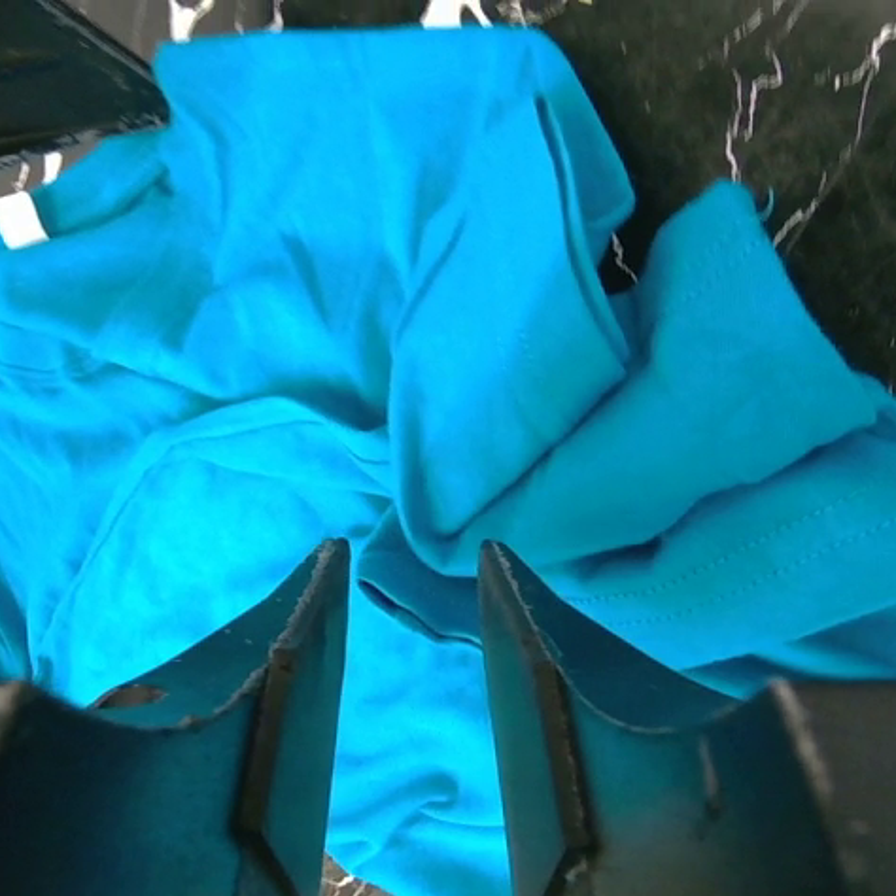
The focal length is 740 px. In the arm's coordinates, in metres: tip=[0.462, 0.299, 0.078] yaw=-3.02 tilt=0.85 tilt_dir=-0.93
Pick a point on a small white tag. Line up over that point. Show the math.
Small white tag: pixel (16, 216)
Where the gripper would land: (465, 531)
Gap right in the image ≈ -0.207 m
Gap up in the image ≈ 0.094 m
Image right, in the arm's axes = (cos(yaw), sin(yaw)) = (cos(-3.02), sin(-3.02)) = (-0.993, -0.121)
Image up, in the arm's axes = (-sin(yaw), cos(yaw)) = (0.121, -0.993)
Move = gap right × image right + gap up × image up = -0.207 × (-0.993, -0.121) + 0.094 × (0.121, -0.993) = (0.217, -0.068) m
Goal = tip + move = (0.462, 0.299) + (0.217, -0.068) = (0.679, 0.231) m
Length of the move = √(0.217² + (-0.068)²) = 0.227 m
Lined up already (within 0.02 m)? 0.227 ≥ 0.02, so no
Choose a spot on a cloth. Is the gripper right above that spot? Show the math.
Cloth: pixel (309, 312)
Where the gripper would land: (465, 531)
Gap right in the image ≈ -0.064 m
Gap up in the image ≈ 0.052 m
Image right, in the arm's axes = (cos(yaw), sin(yaw)) = (cos(-3.02), sin(-3.02)) = (-0.993, -0.121)
Image up, in the arm's axes = (-sin(yaw), cos(yaw)) = (0.121, -0.993)
Move = gap right × image right + gap up × image up = -0.064 × (-0.993, -0.121) + 0.052 × (0.121, -0.993) = (0.070, -0.044) m
Goal = tip + move = (0.462, 0.299) + (0.070, -0.044) = (0.532, 0.255) m
Length of the move = √(0.070² + (-0.044)²) = 0.083 m
Lined up (within 0.02 m)? 0.083 ≥ 0.02, so no
